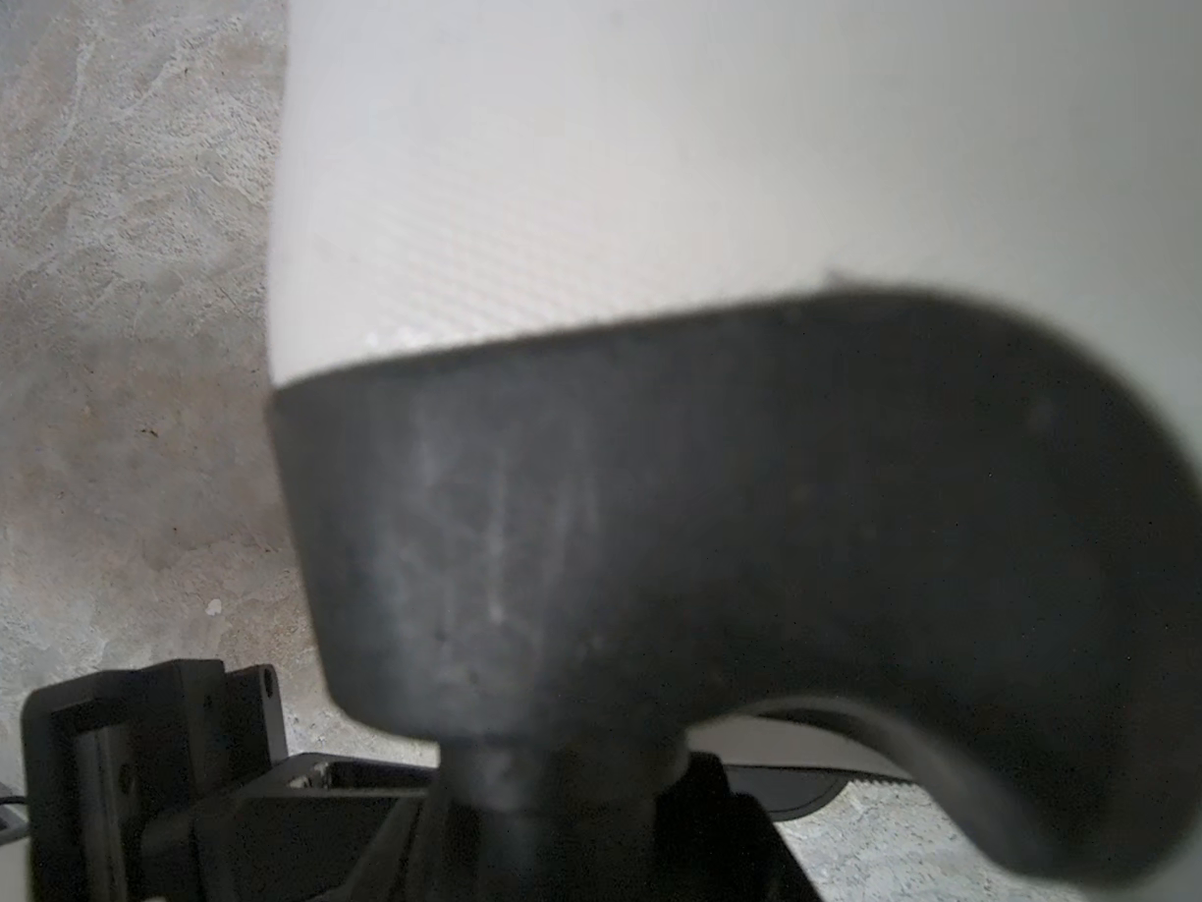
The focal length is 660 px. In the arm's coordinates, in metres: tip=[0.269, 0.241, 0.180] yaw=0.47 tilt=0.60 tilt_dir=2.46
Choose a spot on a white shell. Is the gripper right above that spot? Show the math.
White shell: pixel (777, 80)
Spot straight below the gripper: (554, 836)
Error right in the image ≈ 0.031 m
Error up in the image ≈ 0.072 m
Image right, in the arm's axes = (cos(yaw), sin(yaw)) = (cos(0.47), sin(0.47)) = (0.892, 0.453)
Image up, in the arm's axes = (-sin(yaw), cos(yaw)) = (-0.453, 0.892)
Move = error right × image right + error up × image up = 0.031 × (0.892, 0.453) + 0.072 × (-0.453, 0.892) = (-0.005, 0.078) m
Target = tip + move = (0.269, 0.241) + (-0.005, 0.078) = (0.264, 0.319) m
Distance to move = √((-0.005)² + 0.078²) = 0.078 m
Lined up (within 0.02 m)? 0.078 ≥ 0.02, so no
